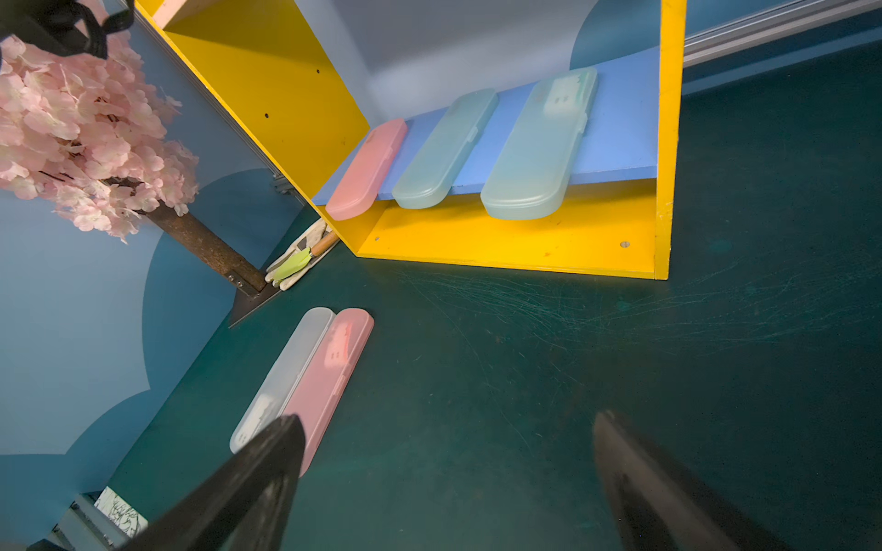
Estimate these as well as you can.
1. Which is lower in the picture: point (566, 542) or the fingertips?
point (566, 542)
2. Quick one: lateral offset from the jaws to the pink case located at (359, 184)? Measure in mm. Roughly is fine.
121 to the left
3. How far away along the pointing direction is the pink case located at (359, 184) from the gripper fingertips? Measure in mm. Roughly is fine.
377
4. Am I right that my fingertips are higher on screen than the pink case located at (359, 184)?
no
